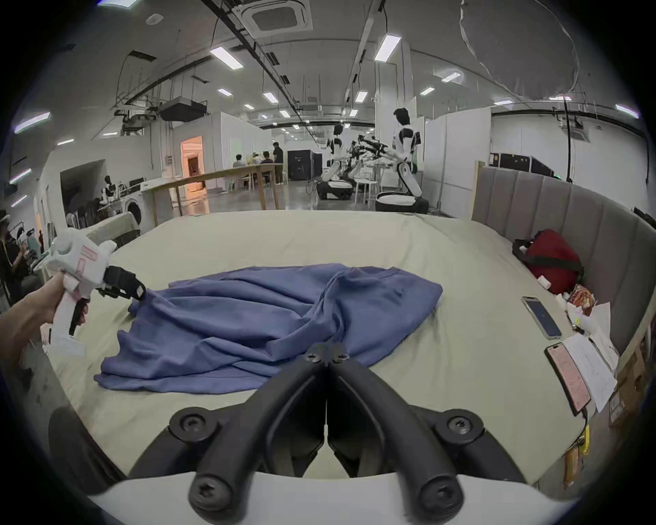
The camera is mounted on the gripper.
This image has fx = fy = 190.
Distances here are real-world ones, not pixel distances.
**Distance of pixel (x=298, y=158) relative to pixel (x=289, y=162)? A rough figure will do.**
about 0.4 m

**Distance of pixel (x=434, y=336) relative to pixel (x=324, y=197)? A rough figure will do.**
about 3.7 m

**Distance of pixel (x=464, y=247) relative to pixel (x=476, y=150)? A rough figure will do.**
about 2.4 m

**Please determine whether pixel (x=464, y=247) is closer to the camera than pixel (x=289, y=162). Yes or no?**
yes

